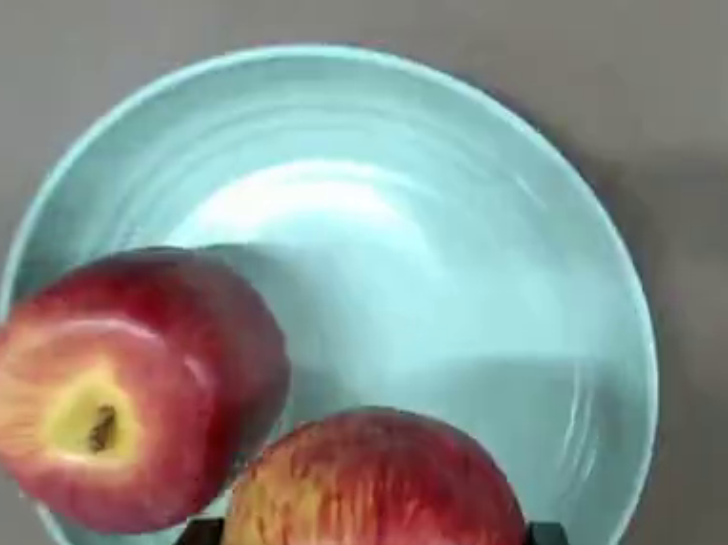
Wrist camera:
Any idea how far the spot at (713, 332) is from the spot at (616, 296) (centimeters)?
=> 4.1 centimeters
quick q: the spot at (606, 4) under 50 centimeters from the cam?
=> yes
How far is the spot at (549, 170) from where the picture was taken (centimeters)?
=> 20.5 centimeters
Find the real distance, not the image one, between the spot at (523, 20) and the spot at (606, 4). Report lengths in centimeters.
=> 2.5 centimeters
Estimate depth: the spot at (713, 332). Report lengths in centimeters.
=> 22.2 centimeters
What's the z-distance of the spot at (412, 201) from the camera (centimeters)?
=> 22.6 centimeters
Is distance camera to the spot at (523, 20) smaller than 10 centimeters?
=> no
